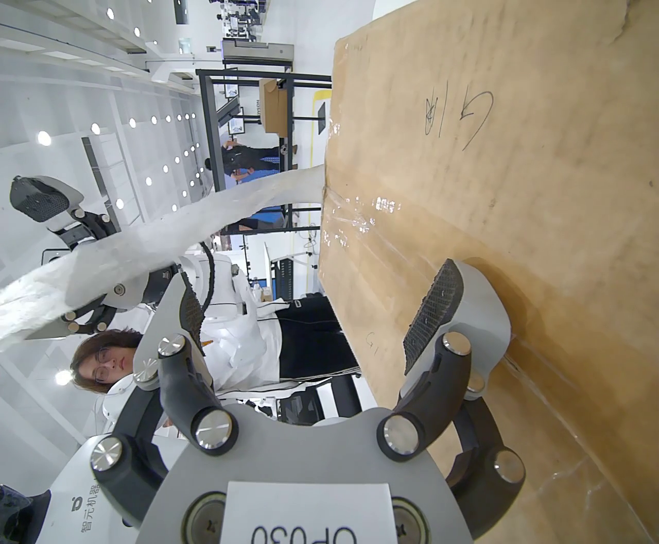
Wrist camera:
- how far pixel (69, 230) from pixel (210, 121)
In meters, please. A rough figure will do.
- 1.11 m
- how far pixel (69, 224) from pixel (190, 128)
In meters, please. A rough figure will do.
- 6.93 m
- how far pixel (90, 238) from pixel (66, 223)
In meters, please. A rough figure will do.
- 0.02 m
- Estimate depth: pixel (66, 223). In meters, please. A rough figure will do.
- 0.21 m
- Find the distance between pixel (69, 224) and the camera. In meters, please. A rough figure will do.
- 0.22 m
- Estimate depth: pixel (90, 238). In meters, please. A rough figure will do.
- 0.23 m
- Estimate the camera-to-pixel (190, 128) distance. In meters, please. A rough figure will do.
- 5.72 m
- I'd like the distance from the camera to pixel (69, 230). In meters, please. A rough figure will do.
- 0.22 m
